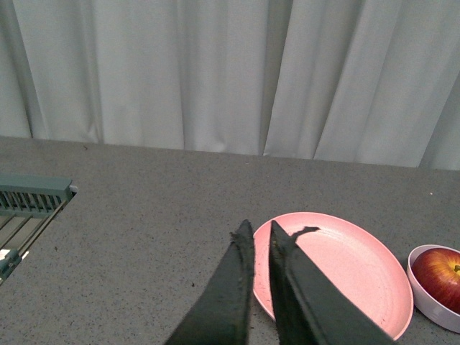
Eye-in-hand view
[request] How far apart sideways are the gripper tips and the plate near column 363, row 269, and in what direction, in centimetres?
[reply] 19.1 centimetres right to line up with the plate near column 363, row 269.
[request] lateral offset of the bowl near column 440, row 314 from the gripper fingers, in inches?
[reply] I'd say 10.0 inches right.
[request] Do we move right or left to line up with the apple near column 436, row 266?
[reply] Right!
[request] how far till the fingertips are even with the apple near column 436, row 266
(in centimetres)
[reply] 18.4 centimetres in the pointing direction.
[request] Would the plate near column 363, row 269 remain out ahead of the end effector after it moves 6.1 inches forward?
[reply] Yep.
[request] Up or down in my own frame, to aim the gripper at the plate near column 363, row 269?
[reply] In the tool frame, pointing straight at the plate near column 363, row 269 requires the gripper to move down.
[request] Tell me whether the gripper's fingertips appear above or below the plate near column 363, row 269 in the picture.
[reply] The gripper's fingertips appear above the plate near column 363, row 269 in the picture.
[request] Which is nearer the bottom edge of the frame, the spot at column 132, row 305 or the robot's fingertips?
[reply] The spot at column 132, row 305 is closer to the bottom edge than the robot's fingertips.
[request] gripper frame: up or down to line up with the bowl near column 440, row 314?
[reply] In the gripper frame, the vertical direction toward the bowl near column 440, row 314 is down.
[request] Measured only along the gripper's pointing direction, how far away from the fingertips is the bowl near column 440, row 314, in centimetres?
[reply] Around 14.3 centimetres to go.
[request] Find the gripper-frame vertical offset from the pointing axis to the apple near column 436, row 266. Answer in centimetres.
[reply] The gripper's vertical error to the apple near column 436, row 266, expressed in its own frame, is 22.1 centimetres down.
